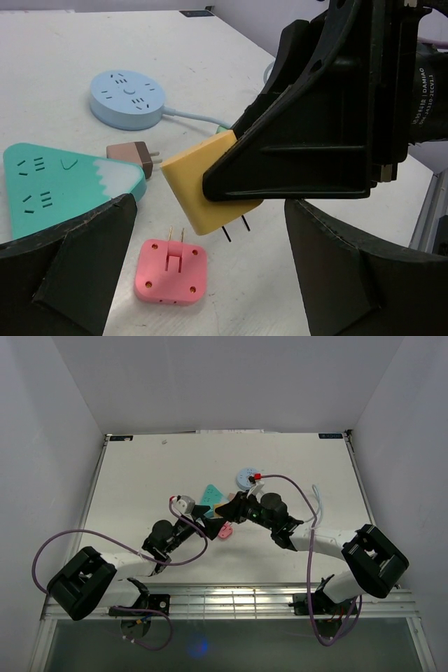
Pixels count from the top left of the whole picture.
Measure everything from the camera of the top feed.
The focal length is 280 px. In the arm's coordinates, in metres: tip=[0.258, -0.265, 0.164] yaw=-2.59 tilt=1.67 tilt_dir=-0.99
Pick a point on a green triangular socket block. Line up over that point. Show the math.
Green triangular socket block: at (49, 182)
Going straight down, the gripper lands at: (209, 201)
Offset right in the picture ≈ -0.120 m
Offset up in the picture ≈ 0.074 m
Picture right, in the arm's axes = (cos(yaw), sin(yaw)) = (cos(-2.59), sin(-2.59)) = (-0.852, -0.524)
Picture up, in the arm's axes = (-sin(yaw), cos(yaw)) = (0.524, -0.852)
Move = offset right × picture right + offset up × picture up = -0.120 × (-0.852, -0.524) + 0.074 × (0.524, -0.852) = (0.141, 0.000) m
New position = tip + move = (0.258, -0.265) + (0.141, 0.000) = (0.399, -0.265) m
Distance to move = √(0.141² + 0.000²) = 0.141 m
Lined up to begin with (within 0.02 m)? 0.141 ≥ 0.02, so no
